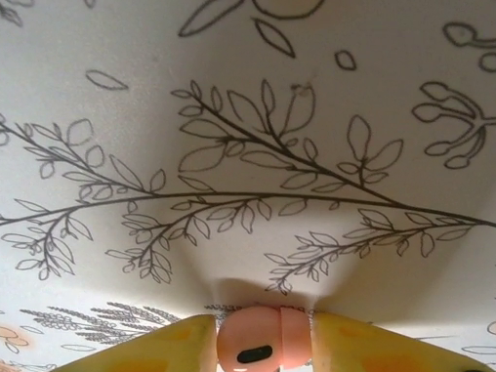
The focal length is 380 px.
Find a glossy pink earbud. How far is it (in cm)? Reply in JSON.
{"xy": [262, 339], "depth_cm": 8.3}
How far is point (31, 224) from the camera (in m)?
0.077
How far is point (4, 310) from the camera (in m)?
0.106
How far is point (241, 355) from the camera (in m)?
0.082
